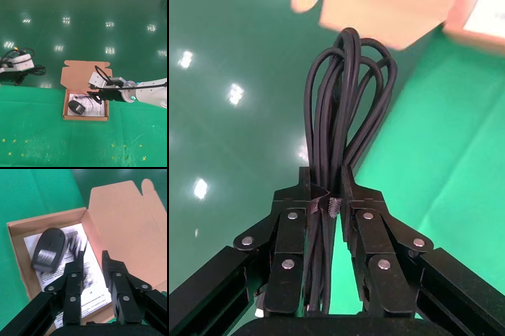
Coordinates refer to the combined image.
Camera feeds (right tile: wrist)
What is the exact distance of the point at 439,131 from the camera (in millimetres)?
396

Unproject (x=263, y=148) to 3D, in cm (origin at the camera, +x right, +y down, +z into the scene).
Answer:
(-12.9, -3.3, 52.1)

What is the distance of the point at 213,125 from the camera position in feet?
1.94

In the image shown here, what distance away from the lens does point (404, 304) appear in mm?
82

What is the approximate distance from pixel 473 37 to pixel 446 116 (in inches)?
3.61

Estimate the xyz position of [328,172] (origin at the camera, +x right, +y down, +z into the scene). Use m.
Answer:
(-0.005, 0.003, 0.165)

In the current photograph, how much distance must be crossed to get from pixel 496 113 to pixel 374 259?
326 millimetres

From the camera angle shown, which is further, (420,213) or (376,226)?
(420,213)

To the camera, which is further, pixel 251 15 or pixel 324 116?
pixel 251 15

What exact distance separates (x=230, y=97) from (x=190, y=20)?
8.96 inches

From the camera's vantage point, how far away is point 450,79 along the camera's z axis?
38.6 cm

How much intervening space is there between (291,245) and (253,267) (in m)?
0.01

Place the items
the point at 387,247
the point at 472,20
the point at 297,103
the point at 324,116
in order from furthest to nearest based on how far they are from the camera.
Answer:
the point at 297,103
the point at 472,20
the point at 324,116
the point at 387,247

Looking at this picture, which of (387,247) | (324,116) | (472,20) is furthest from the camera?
(472,20)

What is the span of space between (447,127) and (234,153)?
0.37 meters

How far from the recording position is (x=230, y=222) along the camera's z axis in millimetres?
571

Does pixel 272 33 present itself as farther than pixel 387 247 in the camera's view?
Yes

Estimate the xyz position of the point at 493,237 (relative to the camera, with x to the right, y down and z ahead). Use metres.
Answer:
(0.179, 0.081, 0.367)

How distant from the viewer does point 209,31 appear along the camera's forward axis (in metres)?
0.59

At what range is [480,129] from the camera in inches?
14.66

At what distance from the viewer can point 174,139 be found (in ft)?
2.19

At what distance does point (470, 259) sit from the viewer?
1.247 feet
